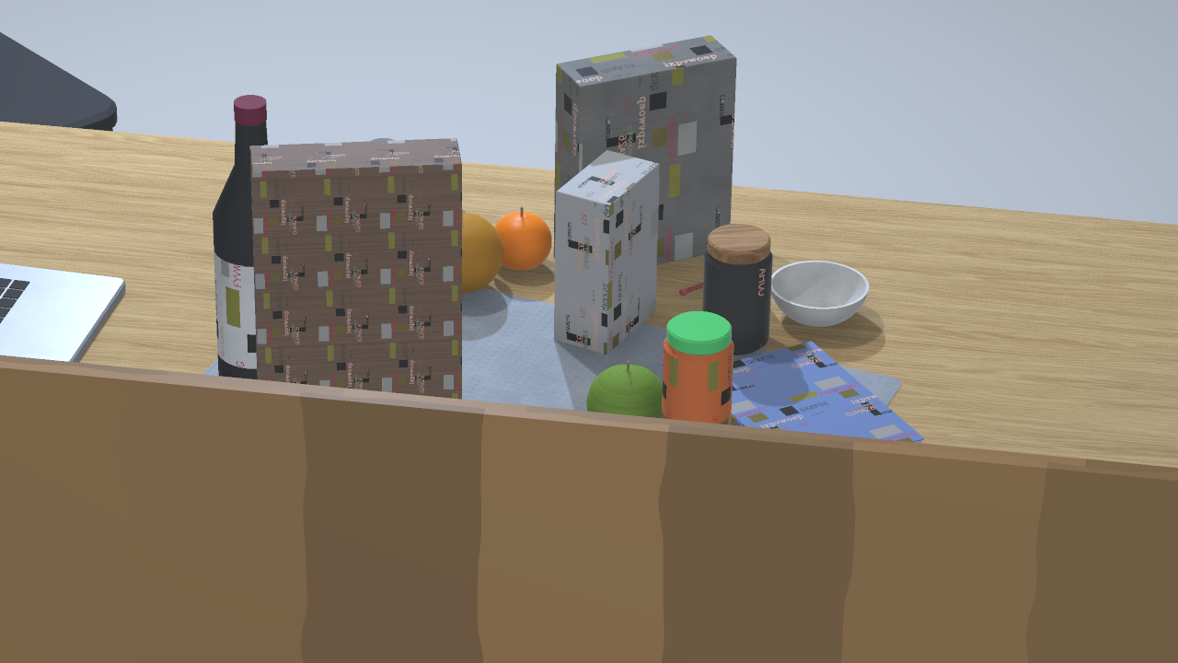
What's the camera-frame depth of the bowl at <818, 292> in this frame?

3.83 m

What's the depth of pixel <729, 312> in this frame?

3.70 m

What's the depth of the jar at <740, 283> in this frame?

3.69 m

